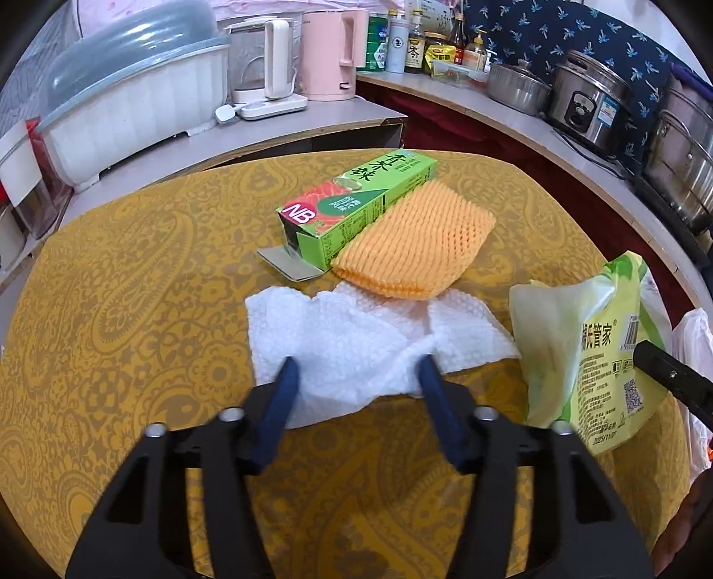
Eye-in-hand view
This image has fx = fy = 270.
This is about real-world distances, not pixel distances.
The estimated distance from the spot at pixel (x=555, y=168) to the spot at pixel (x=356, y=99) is 475 millimetres.
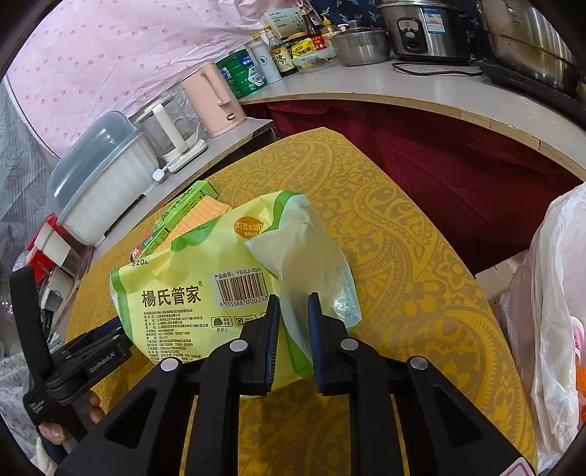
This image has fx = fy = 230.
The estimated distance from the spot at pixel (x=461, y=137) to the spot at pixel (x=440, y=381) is 357 millimetres.
